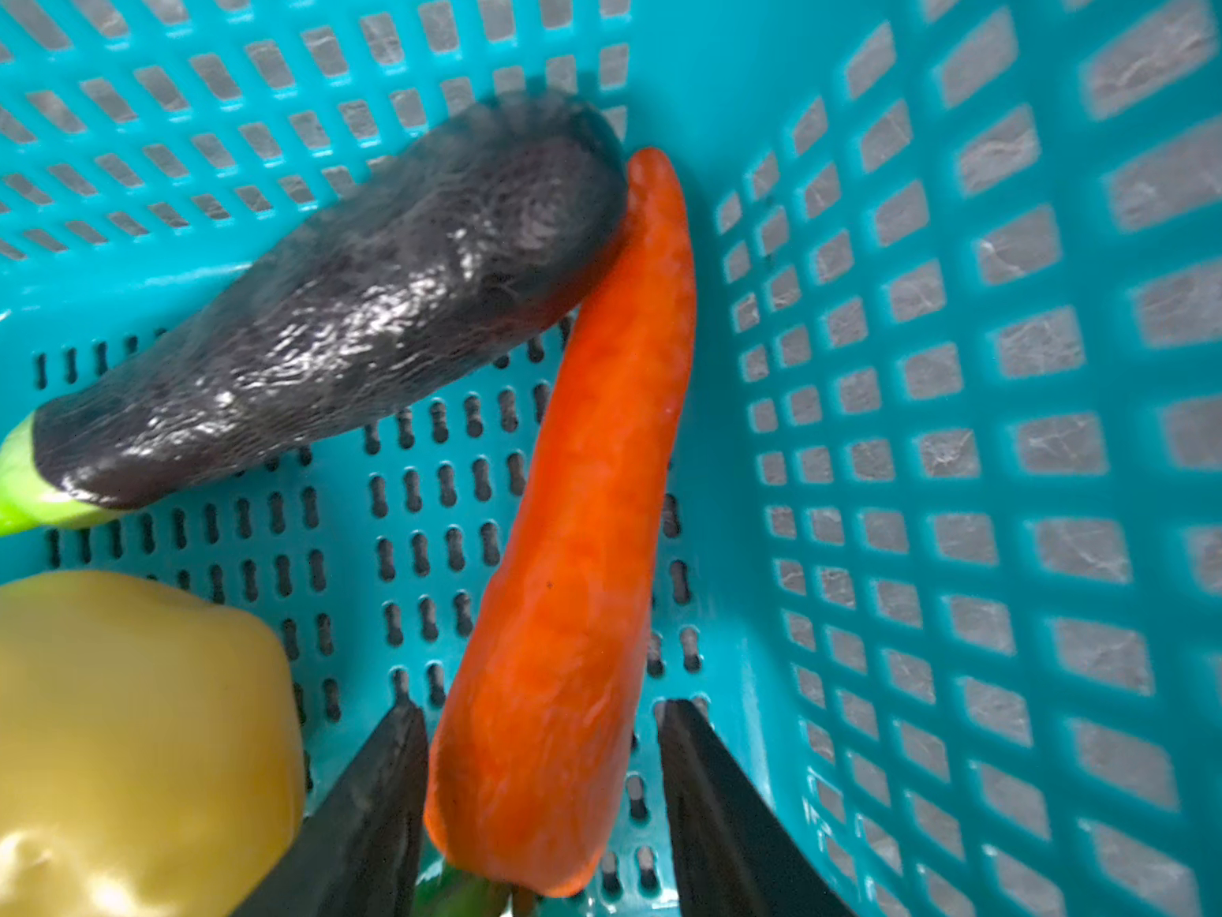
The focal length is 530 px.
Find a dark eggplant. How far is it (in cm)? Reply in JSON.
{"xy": [333, 330], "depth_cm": 10.1}
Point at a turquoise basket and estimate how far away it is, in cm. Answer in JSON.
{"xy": [948, 397], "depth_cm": 7.0}
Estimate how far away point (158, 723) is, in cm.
9.3
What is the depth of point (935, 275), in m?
0.070
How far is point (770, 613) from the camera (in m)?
0.120
